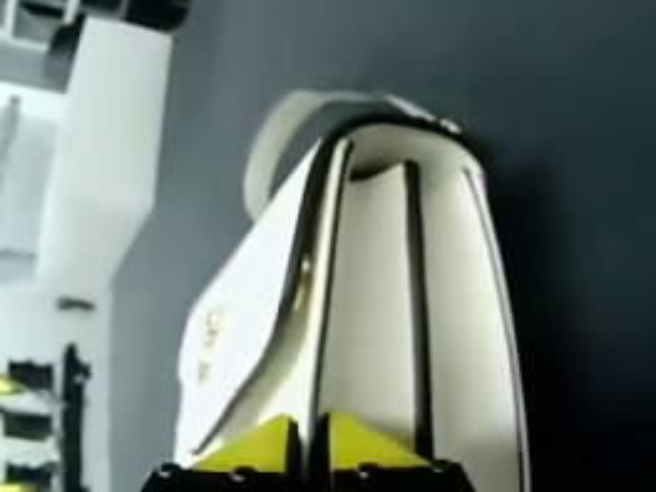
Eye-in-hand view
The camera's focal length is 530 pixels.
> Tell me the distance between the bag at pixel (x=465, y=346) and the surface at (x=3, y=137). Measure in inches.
101.1 in
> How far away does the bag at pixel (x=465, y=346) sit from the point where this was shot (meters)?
0.131 m
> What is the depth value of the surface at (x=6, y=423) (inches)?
67.6 in
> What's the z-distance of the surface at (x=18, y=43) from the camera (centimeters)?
295.9 cm
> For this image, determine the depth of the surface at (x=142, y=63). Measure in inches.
28.1 in
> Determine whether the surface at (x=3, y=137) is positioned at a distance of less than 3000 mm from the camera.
Yes
